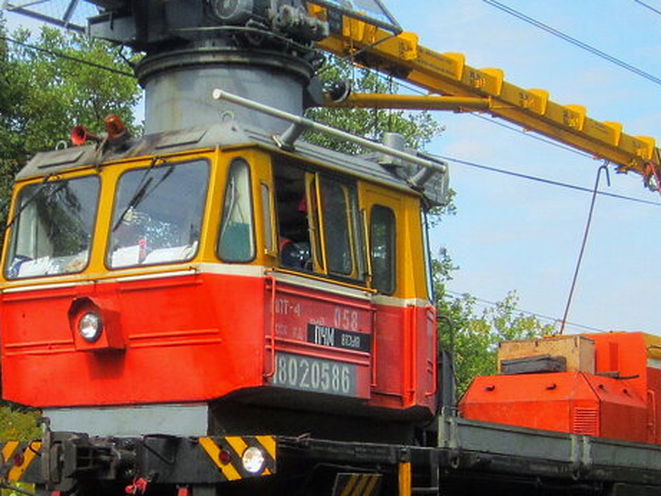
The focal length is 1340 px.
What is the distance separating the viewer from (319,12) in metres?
11.6

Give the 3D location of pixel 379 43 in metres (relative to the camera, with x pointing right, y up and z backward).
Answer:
(0.44, 1.87, -12.48)

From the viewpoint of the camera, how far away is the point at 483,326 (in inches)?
1471

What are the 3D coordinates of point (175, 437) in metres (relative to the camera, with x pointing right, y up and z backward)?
(-1.06, -1.30, -9.14)

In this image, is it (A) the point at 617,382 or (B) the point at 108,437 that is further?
(A) the point at 617,382

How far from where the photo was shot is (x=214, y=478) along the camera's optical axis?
8925 millimetres

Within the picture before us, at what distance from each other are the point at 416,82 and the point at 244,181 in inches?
189

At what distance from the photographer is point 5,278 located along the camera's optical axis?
34.2 ft

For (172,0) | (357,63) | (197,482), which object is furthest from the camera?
(357,63)

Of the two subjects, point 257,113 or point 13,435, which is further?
point 13,435

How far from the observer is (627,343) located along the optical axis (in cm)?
1366

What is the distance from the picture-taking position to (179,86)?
35.3 ft

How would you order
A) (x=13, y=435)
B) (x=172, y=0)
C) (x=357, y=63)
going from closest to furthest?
(x=172, y=0)
(x=357, y=63)
(x=13, y=435)

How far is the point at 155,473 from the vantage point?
9126mm

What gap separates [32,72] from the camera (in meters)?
37.9

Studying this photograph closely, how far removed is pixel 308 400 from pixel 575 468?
2824 mm

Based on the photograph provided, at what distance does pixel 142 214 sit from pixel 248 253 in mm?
989

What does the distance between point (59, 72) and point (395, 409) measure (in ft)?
97.6

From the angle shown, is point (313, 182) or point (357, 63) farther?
point (357, 63)

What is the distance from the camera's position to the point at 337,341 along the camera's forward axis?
391 inches

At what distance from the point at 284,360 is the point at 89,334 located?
1441 mm

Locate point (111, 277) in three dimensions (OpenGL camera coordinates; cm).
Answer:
(-160, -21, -974)

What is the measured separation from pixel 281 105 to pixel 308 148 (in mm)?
1317
